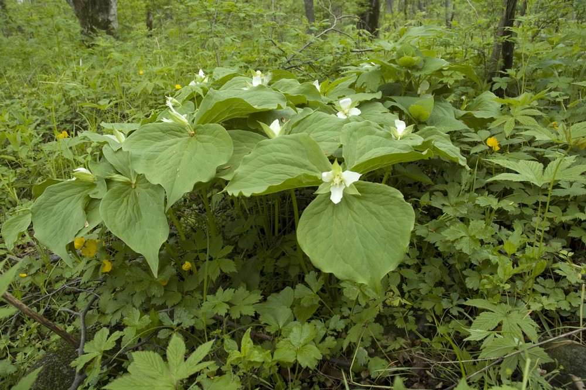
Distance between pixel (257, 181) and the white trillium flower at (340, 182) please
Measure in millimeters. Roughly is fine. 93 mm
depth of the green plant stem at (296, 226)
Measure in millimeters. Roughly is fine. 635 mm
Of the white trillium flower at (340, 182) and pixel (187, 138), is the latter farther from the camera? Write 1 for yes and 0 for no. 1
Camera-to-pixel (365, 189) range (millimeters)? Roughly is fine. 465 mm
